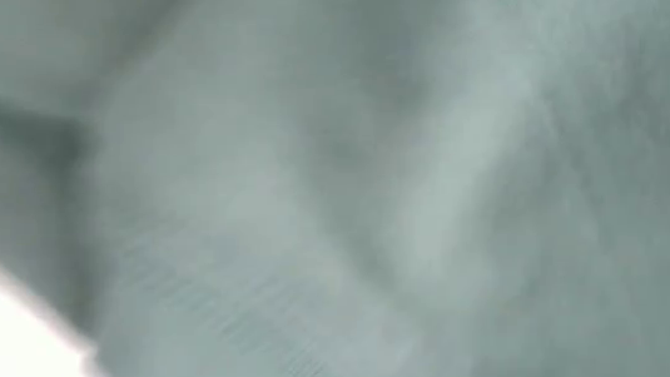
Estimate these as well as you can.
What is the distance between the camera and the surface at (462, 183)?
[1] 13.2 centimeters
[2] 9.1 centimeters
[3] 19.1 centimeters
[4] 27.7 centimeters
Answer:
3
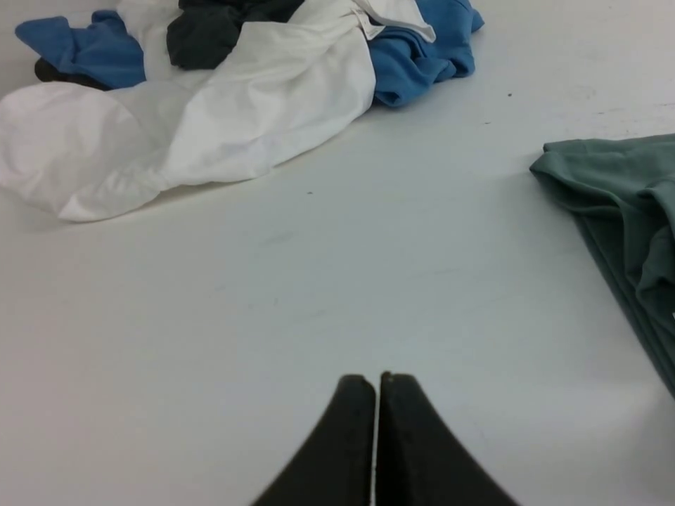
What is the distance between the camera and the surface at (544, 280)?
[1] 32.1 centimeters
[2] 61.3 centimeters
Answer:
1
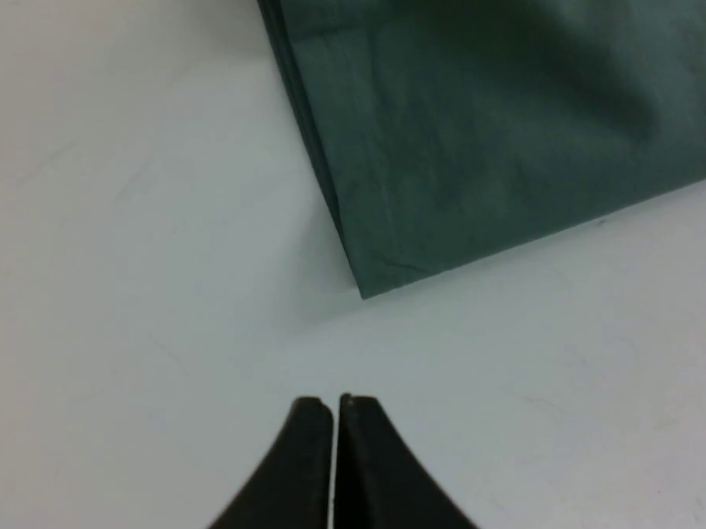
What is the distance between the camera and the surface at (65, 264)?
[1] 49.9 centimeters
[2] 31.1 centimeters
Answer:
2
